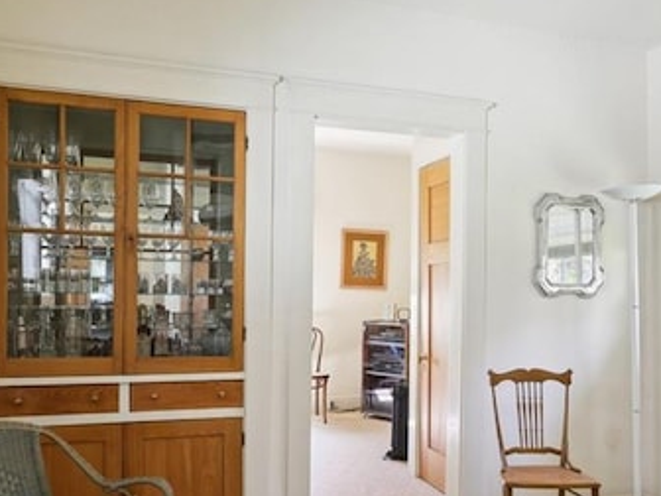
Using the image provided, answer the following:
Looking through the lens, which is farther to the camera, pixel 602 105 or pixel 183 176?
pixel 602 105

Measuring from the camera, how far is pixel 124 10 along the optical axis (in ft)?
9.99

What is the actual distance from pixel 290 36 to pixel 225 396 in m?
1.93

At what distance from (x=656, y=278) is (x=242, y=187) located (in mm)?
2684

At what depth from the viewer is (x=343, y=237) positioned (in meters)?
7.22

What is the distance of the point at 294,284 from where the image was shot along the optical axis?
124 inches

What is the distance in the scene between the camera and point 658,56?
392 centimetres

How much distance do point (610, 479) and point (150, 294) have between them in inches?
119

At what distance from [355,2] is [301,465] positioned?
99.9 inches

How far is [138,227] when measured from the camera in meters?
3.01

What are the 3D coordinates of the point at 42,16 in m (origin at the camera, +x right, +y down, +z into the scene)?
(-1.36, -1.08, 2.92)

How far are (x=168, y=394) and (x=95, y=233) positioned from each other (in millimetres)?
876

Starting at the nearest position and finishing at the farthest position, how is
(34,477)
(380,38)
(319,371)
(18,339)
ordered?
(34,477)
(18,339)
(380,38)
(319,371)

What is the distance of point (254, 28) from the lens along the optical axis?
10.5ft

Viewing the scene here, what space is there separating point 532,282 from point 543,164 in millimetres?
733

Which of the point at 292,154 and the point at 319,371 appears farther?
the point at 319,371

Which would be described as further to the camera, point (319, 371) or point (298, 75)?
point (319, 371)

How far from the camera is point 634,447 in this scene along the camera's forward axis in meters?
3.43

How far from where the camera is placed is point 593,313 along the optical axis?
12.0ft

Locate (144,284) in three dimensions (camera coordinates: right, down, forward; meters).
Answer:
(-0.94, 0.19, 3.03)

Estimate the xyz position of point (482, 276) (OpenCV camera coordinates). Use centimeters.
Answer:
(90, 18, 349)

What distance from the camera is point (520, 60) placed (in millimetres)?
3694

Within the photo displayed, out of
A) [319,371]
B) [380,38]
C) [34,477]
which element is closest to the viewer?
[34,477]
